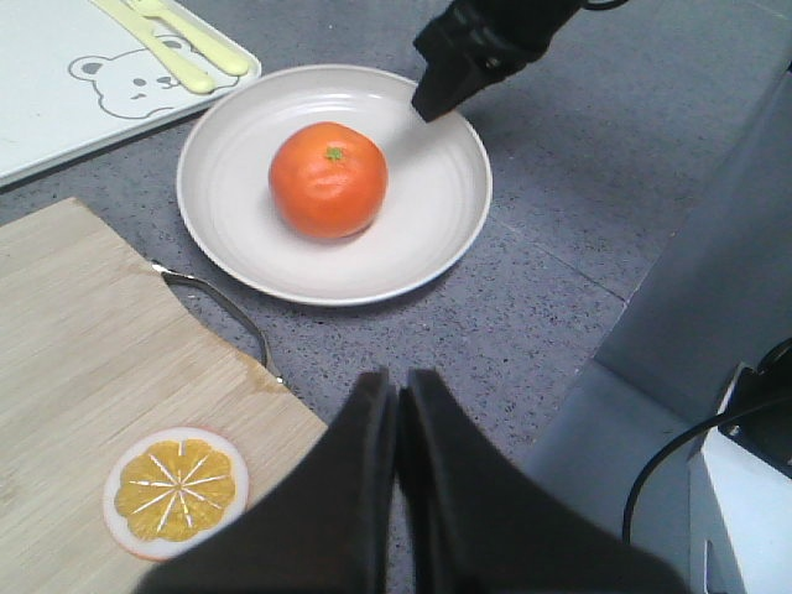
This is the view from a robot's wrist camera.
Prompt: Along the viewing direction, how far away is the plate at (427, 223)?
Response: Around 42.4 centimetres.

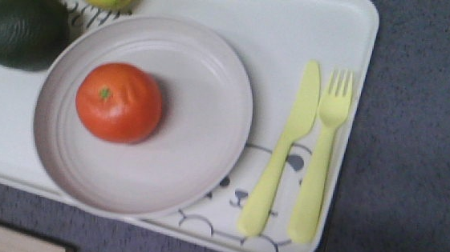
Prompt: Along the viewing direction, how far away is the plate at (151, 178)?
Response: Around 35.6 centimetres.

